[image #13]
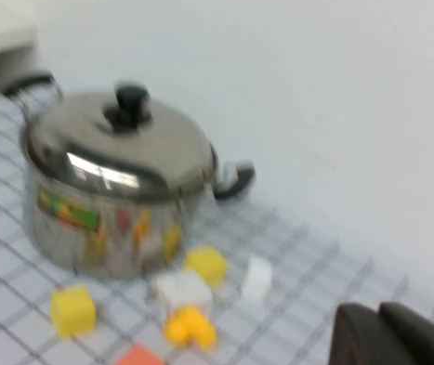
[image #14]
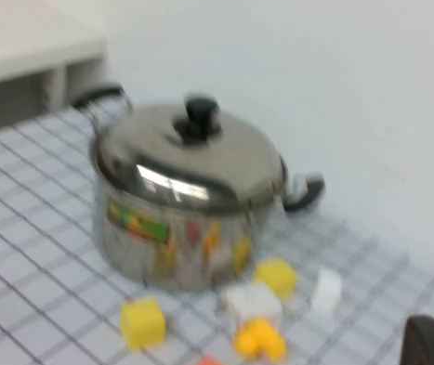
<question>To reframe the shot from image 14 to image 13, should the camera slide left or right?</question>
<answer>Right</answer>
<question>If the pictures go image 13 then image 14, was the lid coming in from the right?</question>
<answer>No</answer>
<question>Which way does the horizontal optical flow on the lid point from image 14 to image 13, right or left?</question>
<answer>Left</answer>
